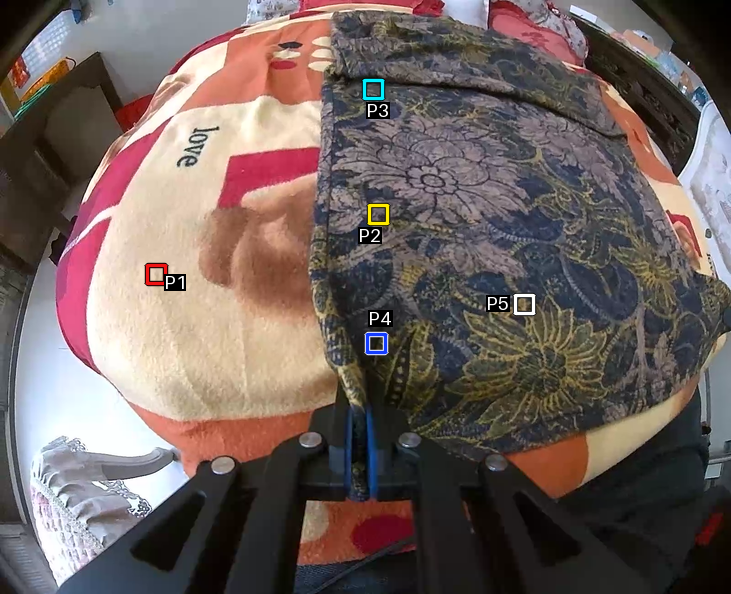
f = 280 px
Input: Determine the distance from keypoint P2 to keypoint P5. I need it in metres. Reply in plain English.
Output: The distance is about 0.096 meters.
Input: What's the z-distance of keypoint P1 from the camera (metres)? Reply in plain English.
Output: It's roughly 0.126 meters from the lens.
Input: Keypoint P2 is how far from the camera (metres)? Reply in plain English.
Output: About 0.150 meters.
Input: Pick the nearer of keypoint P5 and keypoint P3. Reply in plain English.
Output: Keypoint P5 is nearer.
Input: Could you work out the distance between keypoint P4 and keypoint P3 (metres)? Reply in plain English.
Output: My estimate is 0.247 meters.
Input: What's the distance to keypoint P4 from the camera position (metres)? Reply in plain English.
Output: Roughly 0.124 meters from the viewpoint.
